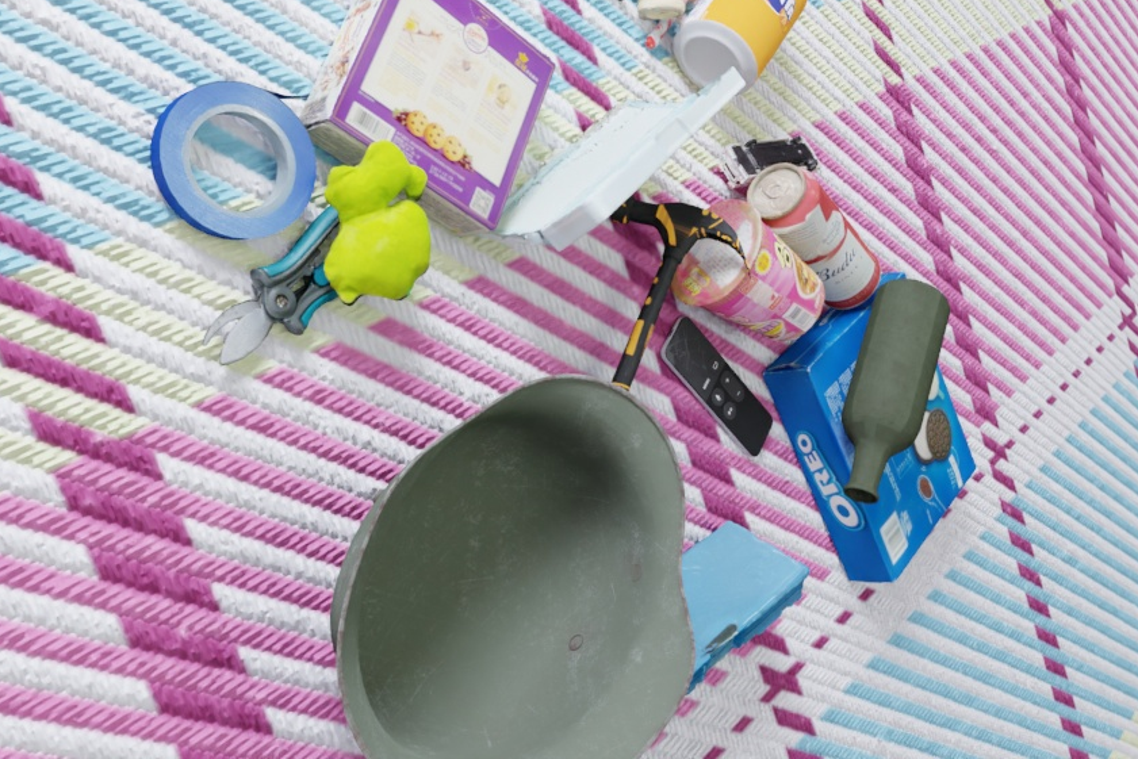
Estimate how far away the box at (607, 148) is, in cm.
90.6
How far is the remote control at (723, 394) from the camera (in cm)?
106.4
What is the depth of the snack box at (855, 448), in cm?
120.1
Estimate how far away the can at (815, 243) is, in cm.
111.9
